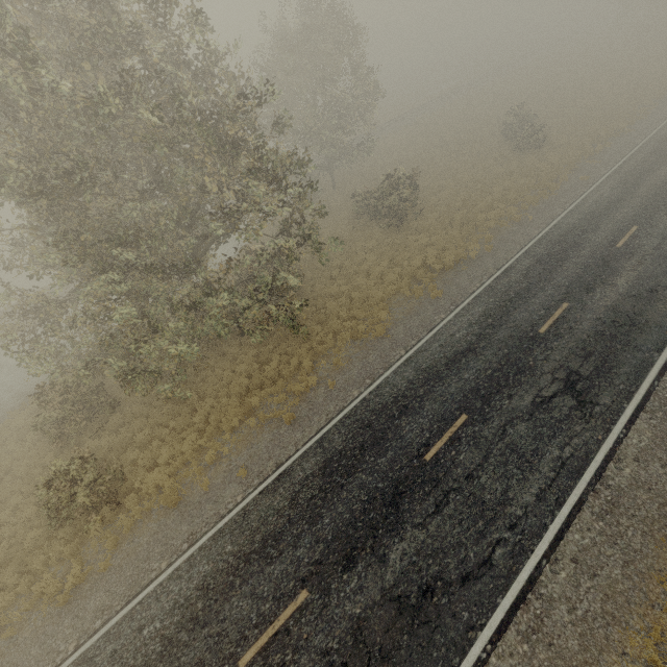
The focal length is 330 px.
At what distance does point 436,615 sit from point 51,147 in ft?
54.0

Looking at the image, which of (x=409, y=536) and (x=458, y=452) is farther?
(x=458, y=452)

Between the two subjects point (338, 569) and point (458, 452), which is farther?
point (458, 452)

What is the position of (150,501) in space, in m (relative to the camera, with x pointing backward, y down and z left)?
(-12.60, 6.36, 6.91)

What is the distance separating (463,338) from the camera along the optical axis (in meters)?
14.6

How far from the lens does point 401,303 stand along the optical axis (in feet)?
58.5

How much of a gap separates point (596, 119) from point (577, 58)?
28.4 m

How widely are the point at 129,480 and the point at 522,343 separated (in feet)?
55.3

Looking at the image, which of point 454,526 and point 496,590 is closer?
point 496,590

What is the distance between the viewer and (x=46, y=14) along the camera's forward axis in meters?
8.35

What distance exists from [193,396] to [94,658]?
353 inches

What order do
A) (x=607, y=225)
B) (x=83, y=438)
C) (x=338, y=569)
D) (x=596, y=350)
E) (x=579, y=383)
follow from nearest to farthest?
(x=338, y=569) < (x=579, y=383) < (x=596, y=350) < (x=83, y=438) < (x=607, y=225)

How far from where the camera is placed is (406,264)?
20406 millimetres

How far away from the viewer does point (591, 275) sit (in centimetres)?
1541

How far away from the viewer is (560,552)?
8.70 metres

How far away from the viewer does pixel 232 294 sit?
15.0 m

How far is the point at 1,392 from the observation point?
21.9 metres

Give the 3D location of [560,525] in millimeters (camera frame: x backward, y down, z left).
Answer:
(-9016, 5198, -6128)

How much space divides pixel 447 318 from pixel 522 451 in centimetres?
699

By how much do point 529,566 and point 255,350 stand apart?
14.0 metres

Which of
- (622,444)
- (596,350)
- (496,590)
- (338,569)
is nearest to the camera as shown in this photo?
(496,590)

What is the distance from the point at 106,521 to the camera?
493 inches
